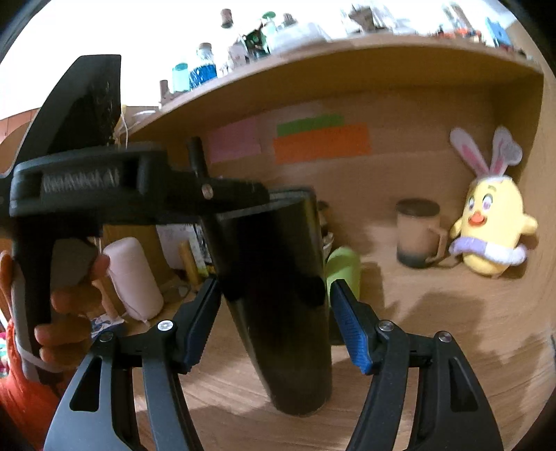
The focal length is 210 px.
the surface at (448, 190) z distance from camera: 0.332 meters
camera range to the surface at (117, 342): 0.063 meters
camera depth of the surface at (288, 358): 0.110 meters
